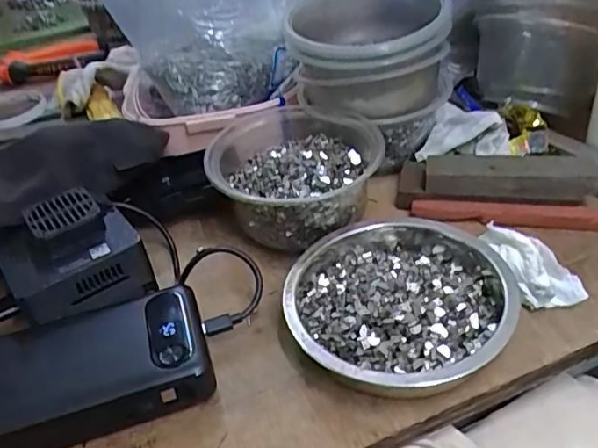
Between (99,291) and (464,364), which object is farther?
(99,291)

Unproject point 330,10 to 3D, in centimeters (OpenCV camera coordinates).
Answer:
(2.4, -16.5, 44.4)

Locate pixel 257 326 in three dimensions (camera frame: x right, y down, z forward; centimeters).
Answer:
(-2.4, 6.1, 34.0)

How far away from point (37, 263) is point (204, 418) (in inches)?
5.63

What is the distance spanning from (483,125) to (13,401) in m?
0.33

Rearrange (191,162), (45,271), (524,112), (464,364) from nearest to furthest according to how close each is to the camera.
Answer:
(464,364), (45,271), (524,112), (191,162)

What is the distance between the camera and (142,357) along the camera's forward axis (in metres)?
0.30

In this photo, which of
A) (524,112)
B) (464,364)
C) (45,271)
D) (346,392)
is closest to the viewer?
(464,364)

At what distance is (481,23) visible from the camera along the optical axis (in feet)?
1.47

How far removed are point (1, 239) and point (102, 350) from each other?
0.12 meters

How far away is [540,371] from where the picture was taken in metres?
0.30

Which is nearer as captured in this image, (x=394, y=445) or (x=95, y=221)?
(x=394, y=445)

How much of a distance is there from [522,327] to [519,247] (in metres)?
0.05

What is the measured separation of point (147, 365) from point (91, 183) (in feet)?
0.57

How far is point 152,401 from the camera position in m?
0.29

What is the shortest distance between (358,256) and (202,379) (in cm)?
12.7

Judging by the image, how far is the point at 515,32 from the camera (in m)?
0.43

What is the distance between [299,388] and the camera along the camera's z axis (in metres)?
0.30

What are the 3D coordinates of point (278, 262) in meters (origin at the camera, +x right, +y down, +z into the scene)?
(-0.014, 0.026, 0.384)

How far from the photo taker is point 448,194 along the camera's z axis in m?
0.39

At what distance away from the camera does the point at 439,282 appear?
1.025 feet

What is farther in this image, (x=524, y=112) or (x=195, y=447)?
(x=524, y=112)

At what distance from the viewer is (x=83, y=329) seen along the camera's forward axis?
322 millimetres
